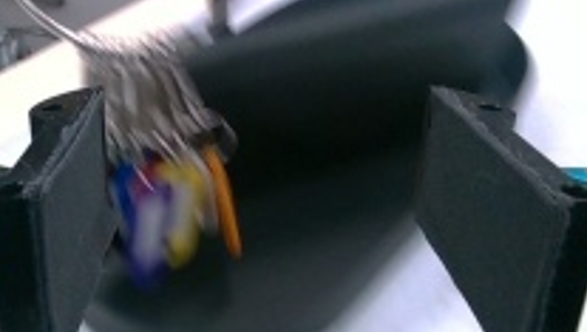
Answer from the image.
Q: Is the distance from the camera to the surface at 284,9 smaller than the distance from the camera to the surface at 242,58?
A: No.
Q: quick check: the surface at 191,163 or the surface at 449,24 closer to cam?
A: The surface at 191,163.
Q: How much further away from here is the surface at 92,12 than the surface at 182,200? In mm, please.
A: About 1351 mm.
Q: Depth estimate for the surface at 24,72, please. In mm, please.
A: About 390 mm.
